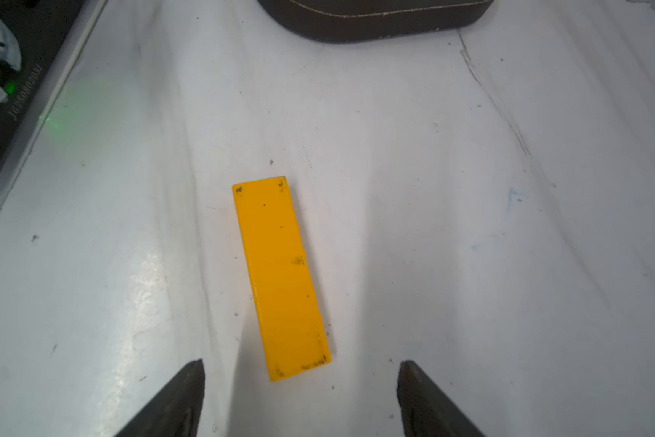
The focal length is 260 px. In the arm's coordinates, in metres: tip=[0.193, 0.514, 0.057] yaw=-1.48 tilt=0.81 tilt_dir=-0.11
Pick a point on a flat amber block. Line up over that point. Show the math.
Flat amber block: at (279, 278)
Going straight down, the gripper lands at: (292, 366)
Gap right in the image ≈ -0.007 m
Gap up in the image ≈ 0.035 m
Image right, in the arm's axes = (cos(yaw), sin(yaw)) = (cos(-1.48), sin(-1.48)) = (0.091, -0.996)
Image up, in the arm's axes = (-sin(yaw), cos(yaw)) = (0.996, 0.091)
Move = gap right * image right + gap up * image up = -0.007 * (0.091, -0.996) + 0.035 * (0.996, 0.091) = (0.034, 0.010) m
New position = tip + move = (0.193, 0.514) + (0.034, 0.010) = (0.227, 0.524) m
Length of the move = sqrt(0.034^2 + 0.010^2) = 0.035 m
Lined up to begin with (within 0.02 m)? 0.035 >= 0.02, so no
